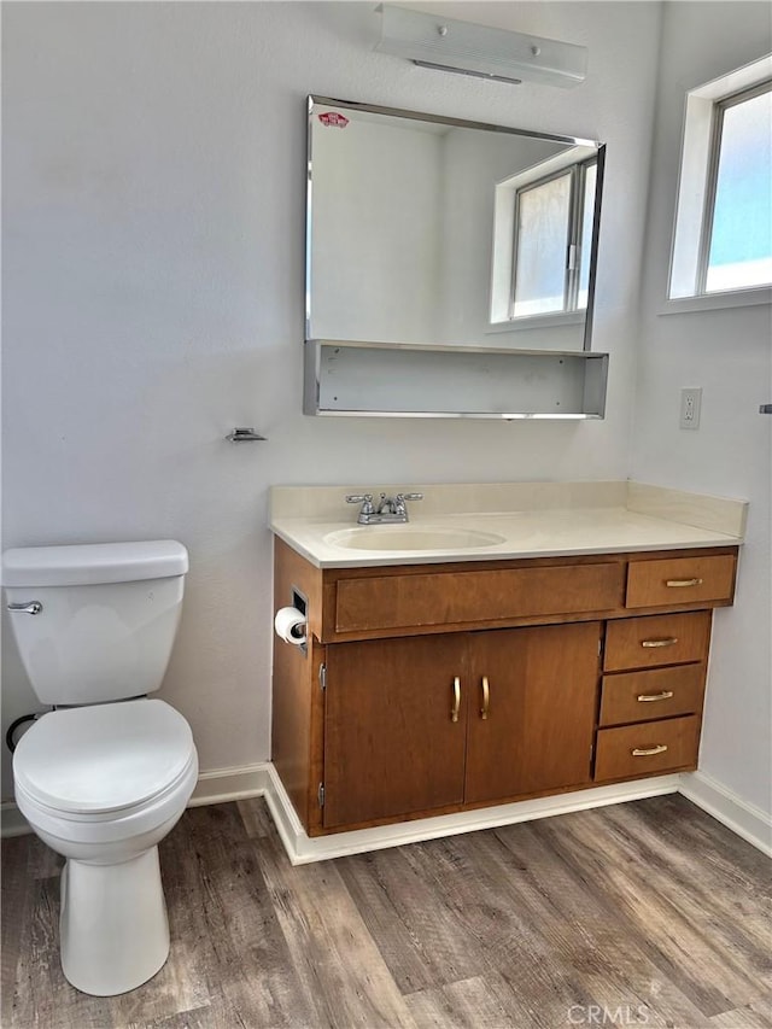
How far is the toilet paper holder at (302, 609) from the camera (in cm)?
202.9
